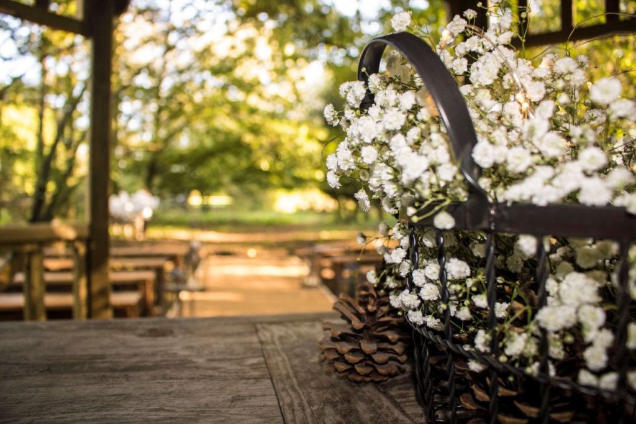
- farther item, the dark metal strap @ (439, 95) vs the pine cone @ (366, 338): the pine cone
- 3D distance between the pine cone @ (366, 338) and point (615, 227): 253mm
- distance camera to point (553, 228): 463mm
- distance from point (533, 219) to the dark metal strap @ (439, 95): 107mm
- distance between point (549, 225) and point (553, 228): 3mm
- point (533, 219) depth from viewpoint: 469mm
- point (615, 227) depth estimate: 455mm
